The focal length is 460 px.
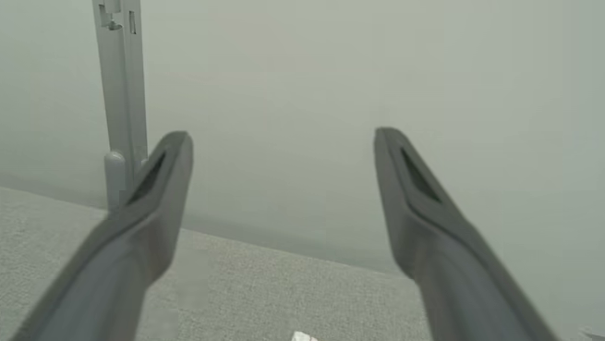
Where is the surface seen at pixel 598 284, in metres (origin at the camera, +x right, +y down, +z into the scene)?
(0.459, 0.175, 0.767)

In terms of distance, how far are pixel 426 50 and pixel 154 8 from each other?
380mm

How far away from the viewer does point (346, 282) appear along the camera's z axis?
46.9cm

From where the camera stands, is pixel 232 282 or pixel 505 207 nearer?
pixel 232 282

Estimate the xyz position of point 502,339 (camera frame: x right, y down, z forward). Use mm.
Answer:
(27, 23, 69)

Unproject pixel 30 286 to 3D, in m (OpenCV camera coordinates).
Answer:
(-0.237, 0.102, 0.395)

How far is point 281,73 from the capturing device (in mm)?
645

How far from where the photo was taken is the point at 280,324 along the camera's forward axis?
1.348ft

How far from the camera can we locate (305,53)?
62.3 cm

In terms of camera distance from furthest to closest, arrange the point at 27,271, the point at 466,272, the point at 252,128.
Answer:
the point at 252,128, the point at 27,271, the point at 466,272

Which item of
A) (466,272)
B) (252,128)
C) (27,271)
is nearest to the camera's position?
(466,272)

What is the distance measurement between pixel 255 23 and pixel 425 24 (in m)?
0.224

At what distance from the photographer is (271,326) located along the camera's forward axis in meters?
0.408

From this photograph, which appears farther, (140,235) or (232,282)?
(232,282)

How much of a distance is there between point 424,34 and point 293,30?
17.1 cm

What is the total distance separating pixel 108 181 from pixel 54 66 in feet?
0.731

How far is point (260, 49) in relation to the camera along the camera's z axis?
24.77 inches

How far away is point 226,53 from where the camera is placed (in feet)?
2.094

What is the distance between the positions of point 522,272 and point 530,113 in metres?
0.279

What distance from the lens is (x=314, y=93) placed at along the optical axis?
0.655 m

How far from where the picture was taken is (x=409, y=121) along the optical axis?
2.159ft

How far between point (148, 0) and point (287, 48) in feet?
0.691

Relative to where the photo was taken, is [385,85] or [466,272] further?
[385,85]
